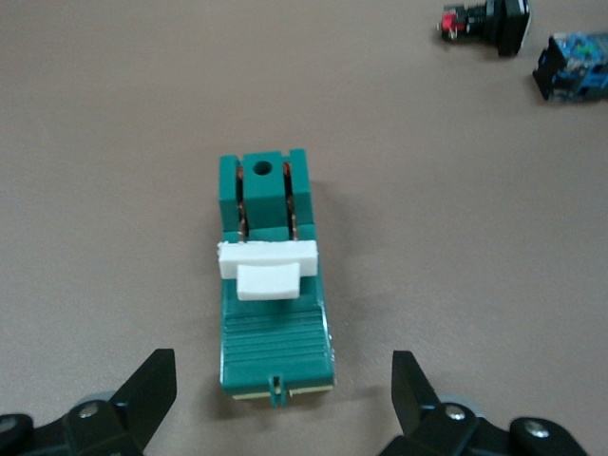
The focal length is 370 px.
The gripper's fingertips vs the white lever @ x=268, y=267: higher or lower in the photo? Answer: In the photo, the gripper's fingertips appear lower than the white lever @ x=268, y=267.
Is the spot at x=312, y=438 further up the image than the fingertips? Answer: No.
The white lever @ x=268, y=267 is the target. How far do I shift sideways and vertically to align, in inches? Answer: Depth aside, aligning with the white lever @ x=268, y=267 needs a move of 0.2 in to the left and 2.0 in up.
